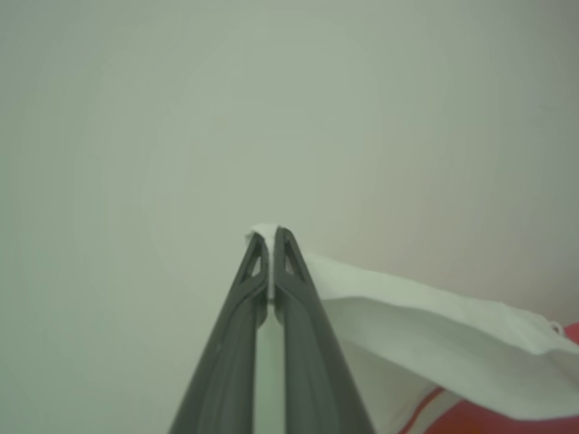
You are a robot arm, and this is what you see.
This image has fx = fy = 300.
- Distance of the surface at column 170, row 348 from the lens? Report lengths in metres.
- 0.256 m
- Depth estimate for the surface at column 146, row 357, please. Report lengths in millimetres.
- 238 mm
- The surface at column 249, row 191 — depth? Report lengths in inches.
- 14.0 in
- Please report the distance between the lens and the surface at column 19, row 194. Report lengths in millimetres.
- 272 mm
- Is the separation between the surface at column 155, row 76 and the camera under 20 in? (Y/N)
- Y
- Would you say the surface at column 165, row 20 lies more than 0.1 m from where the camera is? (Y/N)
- Y
